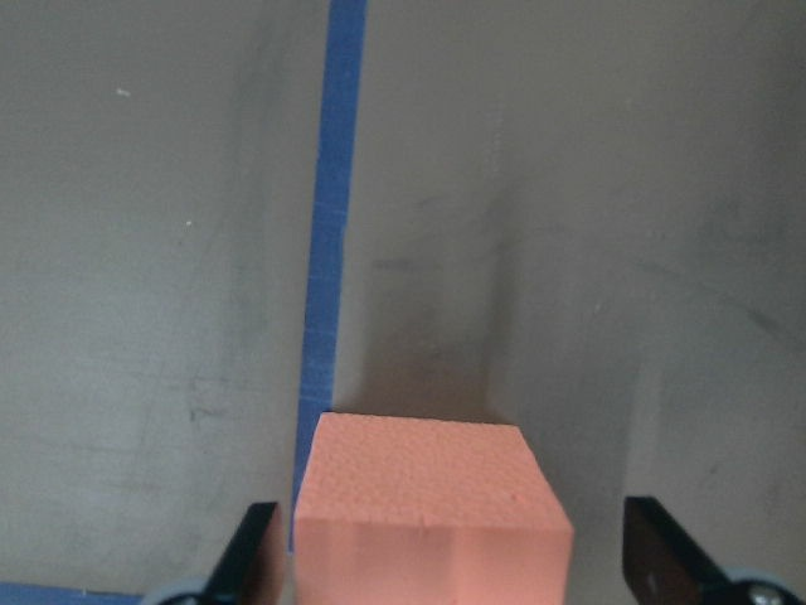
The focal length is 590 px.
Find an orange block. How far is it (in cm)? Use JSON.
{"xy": [427, 503], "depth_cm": 12.7}
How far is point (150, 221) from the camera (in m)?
0.169
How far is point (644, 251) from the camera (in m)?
0.170
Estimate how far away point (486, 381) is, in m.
0.177
